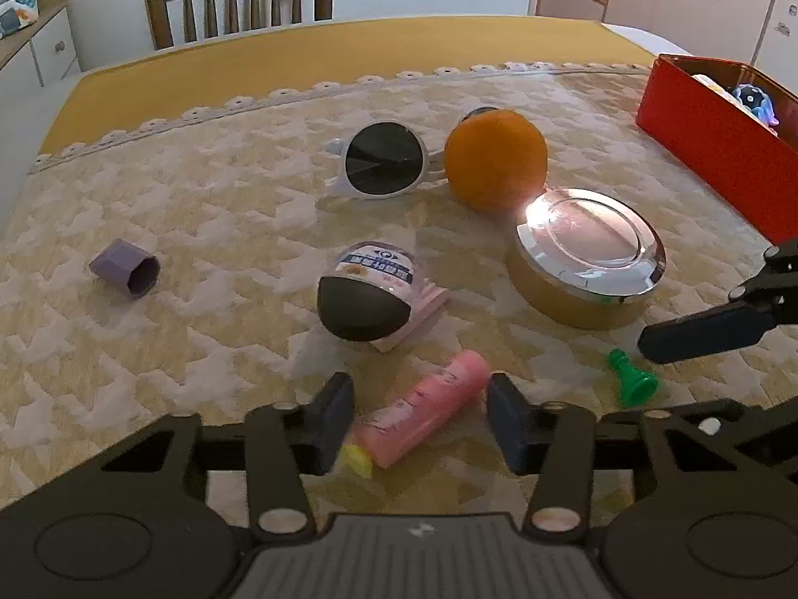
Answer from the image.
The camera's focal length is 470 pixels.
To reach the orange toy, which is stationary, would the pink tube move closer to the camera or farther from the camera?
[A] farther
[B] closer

A

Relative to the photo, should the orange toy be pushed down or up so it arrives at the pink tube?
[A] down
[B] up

A

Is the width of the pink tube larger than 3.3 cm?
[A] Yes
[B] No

B

